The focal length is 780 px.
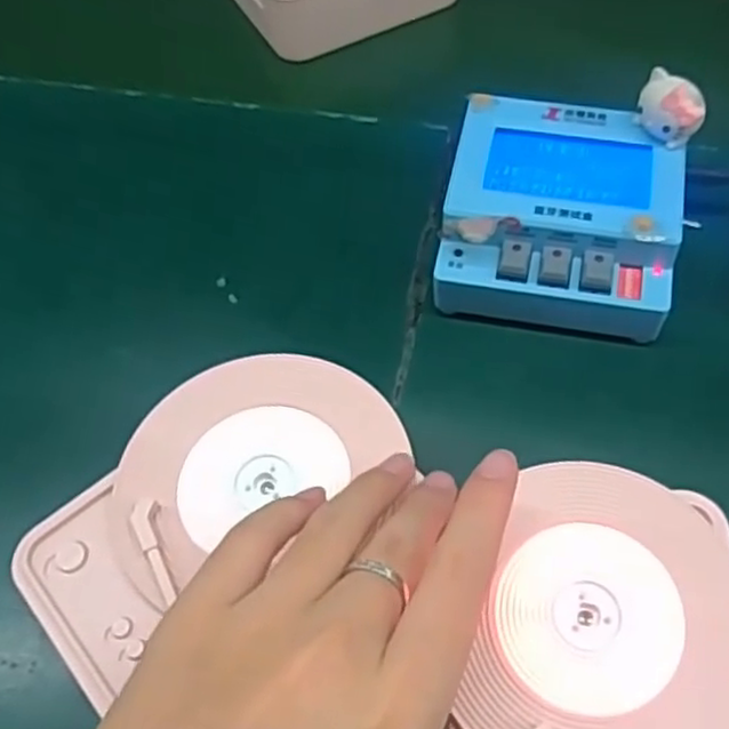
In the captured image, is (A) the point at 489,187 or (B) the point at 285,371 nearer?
(B) the point at 285,371

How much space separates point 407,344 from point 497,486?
0.145 meters

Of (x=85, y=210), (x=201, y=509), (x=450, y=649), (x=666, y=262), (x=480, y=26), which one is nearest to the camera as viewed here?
(x=450, y=649)

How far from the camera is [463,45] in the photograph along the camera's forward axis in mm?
701

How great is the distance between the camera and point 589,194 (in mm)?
333

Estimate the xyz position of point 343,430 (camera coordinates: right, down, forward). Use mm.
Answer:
(-7, 23, 278)

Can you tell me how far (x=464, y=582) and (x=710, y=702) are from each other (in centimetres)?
9.2

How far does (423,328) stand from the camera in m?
0.358

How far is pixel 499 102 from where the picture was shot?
0.363 m

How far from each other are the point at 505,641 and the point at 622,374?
5.96 inches

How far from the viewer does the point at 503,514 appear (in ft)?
0.698

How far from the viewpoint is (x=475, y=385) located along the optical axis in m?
0.347

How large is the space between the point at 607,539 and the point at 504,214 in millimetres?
145

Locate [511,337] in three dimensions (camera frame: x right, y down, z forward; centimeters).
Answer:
(6.8, -1.2, 35.6)

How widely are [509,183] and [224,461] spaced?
0.172m

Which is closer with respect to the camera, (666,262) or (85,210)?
(666,262)

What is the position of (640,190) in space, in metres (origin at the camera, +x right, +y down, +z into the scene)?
(0.119, -0.075, 0.330)

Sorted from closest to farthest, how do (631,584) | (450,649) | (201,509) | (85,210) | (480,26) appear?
(450,649) → (631,584) → (201,509) → (85,210) → (480,26)

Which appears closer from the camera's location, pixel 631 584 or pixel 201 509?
pixel 631 584

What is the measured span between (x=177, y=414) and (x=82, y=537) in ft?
0.170

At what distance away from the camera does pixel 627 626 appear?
0.773ft

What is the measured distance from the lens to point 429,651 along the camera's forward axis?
7.43 inches

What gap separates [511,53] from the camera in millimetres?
686
